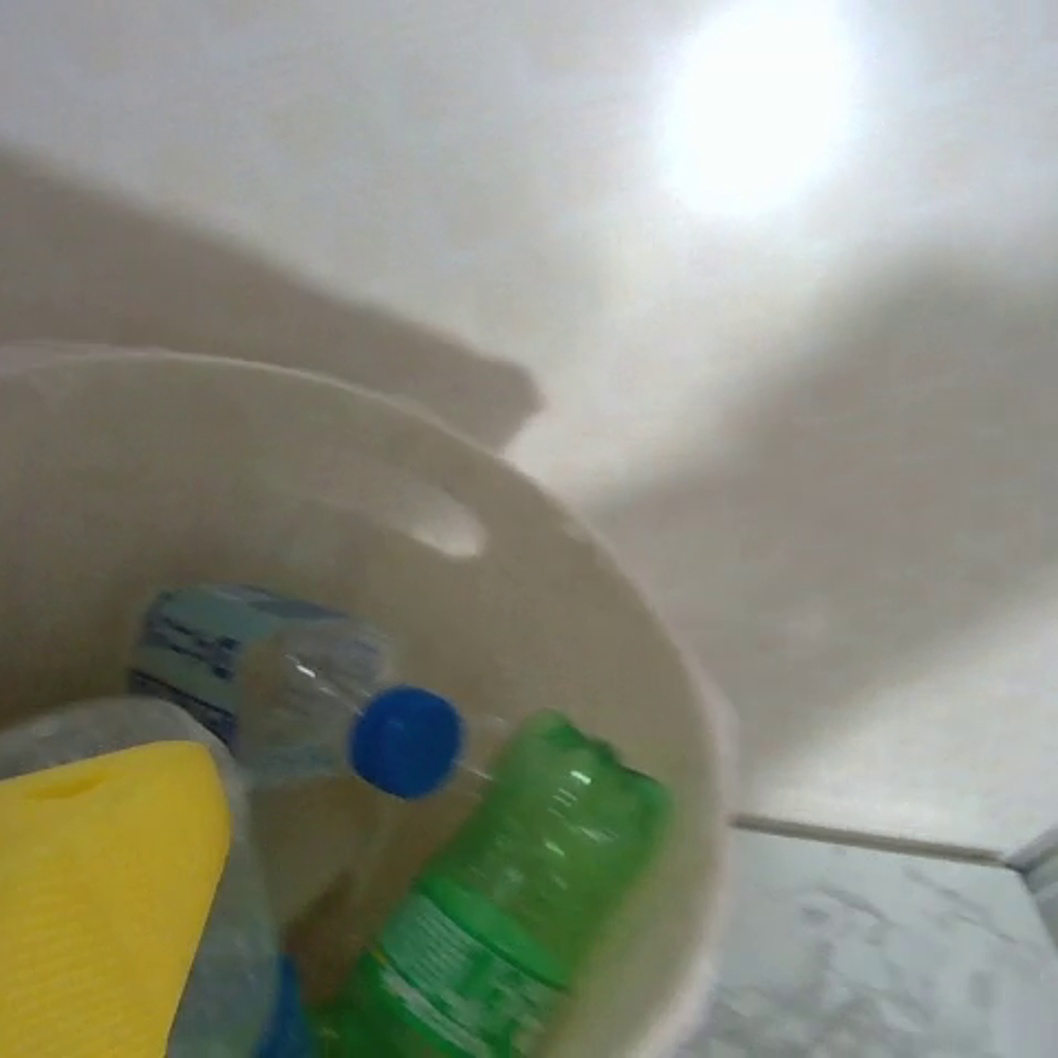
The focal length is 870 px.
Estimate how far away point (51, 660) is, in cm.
33.9
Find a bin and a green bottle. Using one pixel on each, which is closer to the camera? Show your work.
Bin: at (653, 640), depth ≈ 32.9 cm
Green bottle: at (501, 884), depth ≈ 27.0 cm
Compare the depths: 27.0 < 32.9
Closer: green bottle
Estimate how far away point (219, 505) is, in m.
0.340
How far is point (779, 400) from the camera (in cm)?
42.1
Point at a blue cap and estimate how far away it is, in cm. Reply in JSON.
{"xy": [406, 743], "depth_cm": 26.2}
